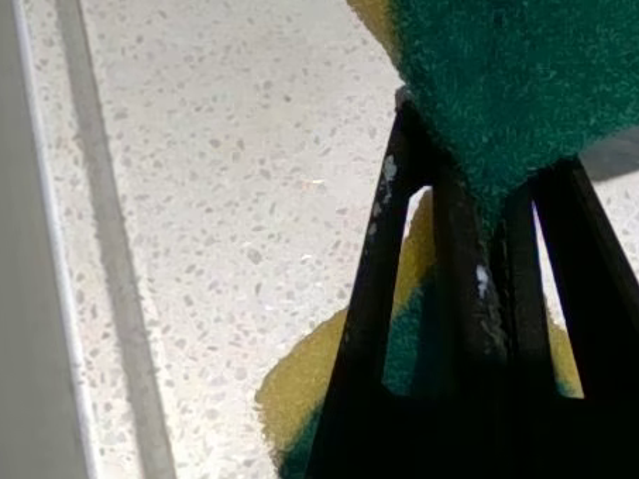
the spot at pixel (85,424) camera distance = 0.30 m.
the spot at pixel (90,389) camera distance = 0.30 m.
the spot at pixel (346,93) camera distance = 0.39 m.
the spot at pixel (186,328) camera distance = 0.36 m.
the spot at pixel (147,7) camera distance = 0.41 m.
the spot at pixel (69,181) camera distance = 0.34 m.
